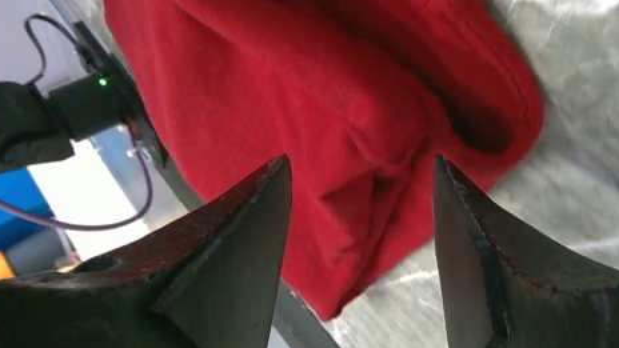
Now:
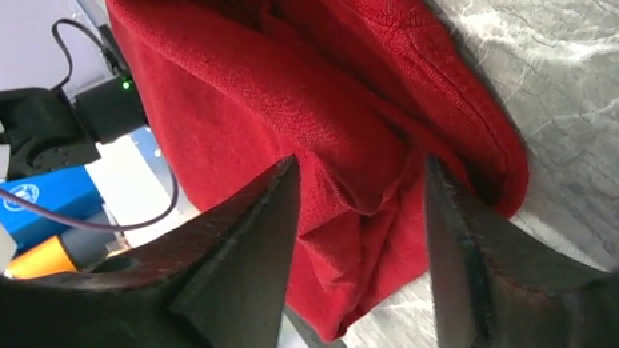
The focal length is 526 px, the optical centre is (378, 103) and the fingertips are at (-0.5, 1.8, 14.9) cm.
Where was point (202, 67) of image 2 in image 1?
[237, 30]
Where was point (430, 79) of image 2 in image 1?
[462, 36]
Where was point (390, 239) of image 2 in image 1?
[399, 206]
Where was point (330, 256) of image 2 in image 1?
[343, 221]
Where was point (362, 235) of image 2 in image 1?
[372, 204]
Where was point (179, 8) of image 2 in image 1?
out of view
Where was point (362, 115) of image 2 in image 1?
[394, 74]
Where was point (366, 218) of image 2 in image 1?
[379, 184]
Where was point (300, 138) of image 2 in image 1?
[331, 97]
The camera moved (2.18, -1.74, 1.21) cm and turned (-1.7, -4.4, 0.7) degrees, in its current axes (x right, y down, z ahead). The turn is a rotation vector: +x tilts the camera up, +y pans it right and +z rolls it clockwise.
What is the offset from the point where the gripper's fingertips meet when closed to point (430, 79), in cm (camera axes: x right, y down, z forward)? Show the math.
Match in image 1: (462, 36)
Lens distortion: small
Corrected for the turn = (462, 36) rotated by (1.7, 4.4, -0.7) degrees = (504, 18)
Disparity in x = 504 - 430 = 74 px
Pixels from centre = 504 - 378 = 126 px
Depth = (focal length * move right - pixels from centre * move ahead) / disparity = (526 * 2.18 - 126 * 1.21) / 74 = (1146.68 - 152.46) / 74 = 994.22 / 74 = 13.4 cm
Right of the camera = (x - centre x) * depth / focal length = (430 - 378) * 13.4 / 526 = 1.3 cm
Down from the camera = (y - centre y) * depth / focal length = (79 - 103) * 13.4 / 526 = -0.6 cm
From the fingertips = (right, down, depth) - fingertips = (1.3, -0.6, 13.4) - (-0.5, 1.8, 14.9) = (1.8, -2.4, -1.5) cm
Would the fingertips close on that exact spot? no
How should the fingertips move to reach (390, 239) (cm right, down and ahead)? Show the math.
Match in image 1: (399, 206)
Lens distortion: small
Corrected for the turn = (399, 206) rotated by (1.7, 4.4, -0.7) degrees = (441, 190)
Disparity in x = 441 - 390 = 51 px
Pixels from centre = 441 - 378 = 63 px
Depth = (focal length * move right - pixels from centre * move ahead) / disparity = (526 * 2.18 - 63 * 1.21) / 51 = (1146.68 - 76.23) / 51 = 1070.45 / 51 = 21.0 cm
Right of the camera = (x - centre x) * depth / focal length = (390 - 378) * 21.0 / 526 = 0.5 cm
Down from the camera = (y - centre y) * depth / focal length = (239 - 103) * 21.0 / 526 = 5.4 cm
From the fingertips = (right, down, depth) - fingertips = (0.5, 5.4, 21.0) - (-0.5, 1.8, 14.9) = (1.0, 3.6, 6.1) cm
Would the fingertips close on that exact spot? no
